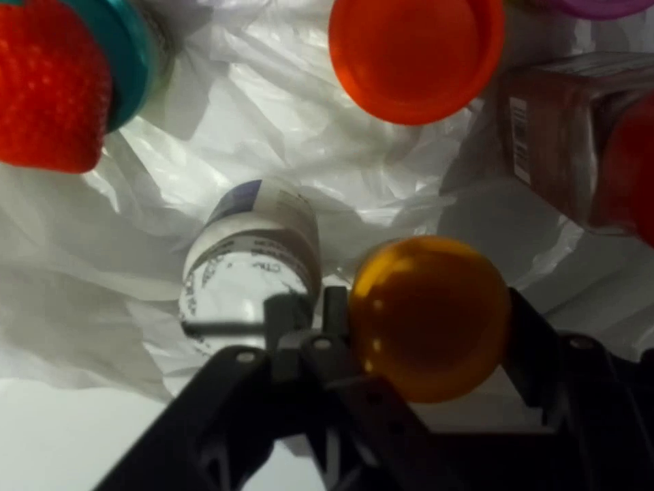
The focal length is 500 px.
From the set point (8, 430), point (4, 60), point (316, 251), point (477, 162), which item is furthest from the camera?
point (8, 430)

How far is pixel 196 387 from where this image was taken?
106 mm

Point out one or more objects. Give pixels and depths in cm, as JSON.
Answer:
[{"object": "red strawberry", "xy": [14, 84], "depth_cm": 11.7}, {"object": "orange lid", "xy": [413, 58], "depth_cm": 15.0}, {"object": "white bottle", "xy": [246, 273], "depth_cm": 14.4}]

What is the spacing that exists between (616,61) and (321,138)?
4.14 inches

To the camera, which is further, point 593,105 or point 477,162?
point 477,162

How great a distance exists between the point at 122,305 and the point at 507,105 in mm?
157

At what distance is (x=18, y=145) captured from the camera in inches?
4.95

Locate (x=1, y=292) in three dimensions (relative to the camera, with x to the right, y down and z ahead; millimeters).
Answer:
(-95, 14, 147)

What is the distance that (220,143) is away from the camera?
205 mm

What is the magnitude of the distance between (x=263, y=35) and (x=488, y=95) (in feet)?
0.303

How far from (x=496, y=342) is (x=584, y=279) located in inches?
4.36

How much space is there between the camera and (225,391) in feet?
0.342

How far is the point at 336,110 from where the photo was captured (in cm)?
20.1

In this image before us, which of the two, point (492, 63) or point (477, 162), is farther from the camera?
point (477, 162)

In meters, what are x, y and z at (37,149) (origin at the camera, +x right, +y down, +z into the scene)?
(-0.074, -0.025, 0.128)

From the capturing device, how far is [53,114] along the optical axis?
12.5cm

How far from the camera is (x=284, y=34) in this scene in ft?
0.625

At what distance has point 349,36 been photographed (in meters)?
0.148
